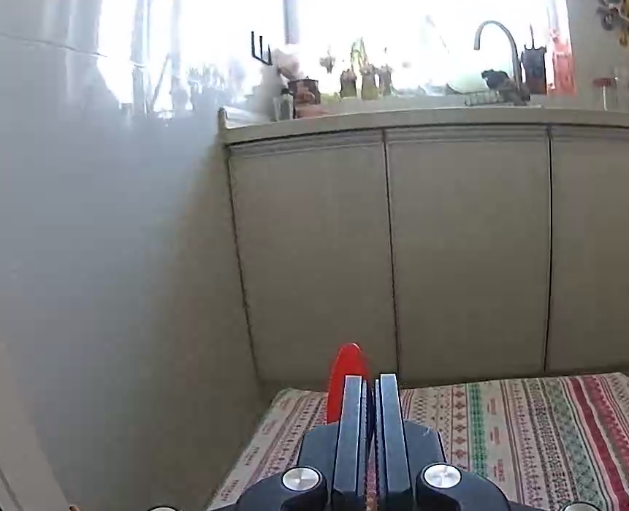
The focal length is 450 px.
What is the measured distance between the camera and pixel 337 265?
1128 mm

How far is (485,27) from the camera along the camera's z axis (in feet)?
3.929

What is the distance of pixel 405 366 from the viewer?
1.148 meters

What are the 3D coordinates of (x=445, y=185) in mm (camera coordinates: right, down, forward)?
(308, -169, 1027)

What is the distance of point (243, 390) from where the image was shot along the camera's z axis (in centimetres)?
114.8

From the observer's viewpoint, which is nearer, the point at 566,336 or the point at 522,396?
the point at 522,396

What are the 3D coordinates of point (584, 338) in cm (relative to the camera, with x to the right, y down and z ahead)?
(71.5, 21.8, 102.4)

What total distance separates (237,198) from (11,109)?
722mm

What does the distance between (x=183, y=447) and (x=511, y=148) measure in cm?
98.8

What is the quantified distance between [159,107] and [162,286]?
1.132 ft

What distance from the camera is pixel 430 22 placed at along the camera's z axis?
1505mm

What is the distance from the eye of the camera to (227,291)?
111.2 cm

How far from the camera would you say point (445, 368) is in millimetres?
1125

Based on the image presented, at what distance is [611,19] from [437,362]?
141.9 cm

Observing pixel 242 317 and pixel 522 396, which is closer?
pixel 522 396

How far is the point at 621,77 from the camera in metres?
1.212

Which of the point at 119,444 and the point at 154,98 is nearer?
the point at 119,444

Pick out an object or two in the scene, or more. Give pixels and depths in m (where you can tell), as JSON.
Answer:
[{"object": "red spoon", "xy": [348, 366]}, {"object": "counter", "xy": [458, 113], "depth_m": 0.972}]
